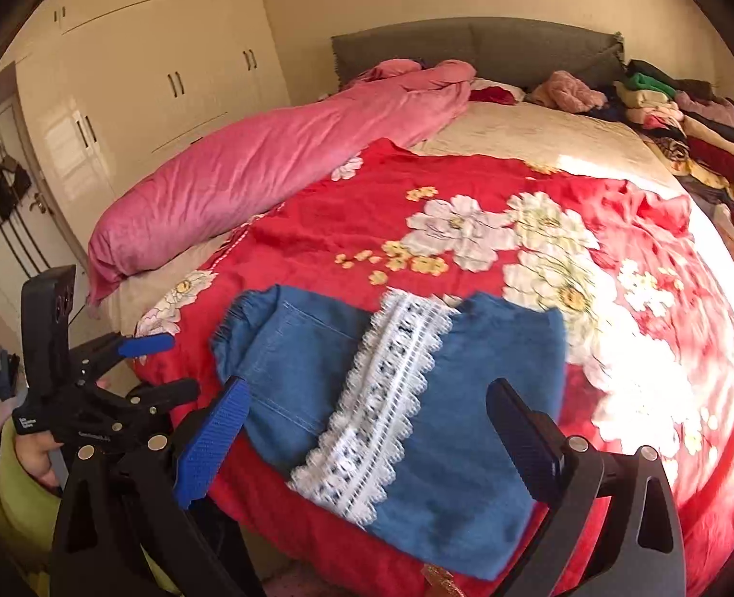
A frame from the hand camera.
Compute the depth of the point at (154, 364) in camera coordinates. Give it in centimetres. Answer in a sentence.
The point at (154, 364) is at a depth of 31 cm.
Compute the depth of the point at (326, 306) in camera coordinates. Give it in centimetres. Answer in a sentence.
The point at (326, 306) is at a depth of 31 cm.
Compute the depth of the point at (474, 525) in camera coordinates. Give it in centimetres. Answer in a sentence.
The point at (474, 525) is at a depth of 15 cm.
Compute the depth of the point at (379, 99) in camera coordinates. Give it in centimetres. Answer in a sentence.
The point at (379, 99) is at a depth of 80 cm.
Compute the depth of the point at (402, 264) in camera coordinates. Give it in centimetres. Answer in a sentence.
The point at (402, 264) is at a depth of 36 cm.
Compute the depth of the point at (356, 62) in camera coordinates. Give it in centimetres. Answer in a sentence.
The point at (356, 62) is at a depth of 173 cm.
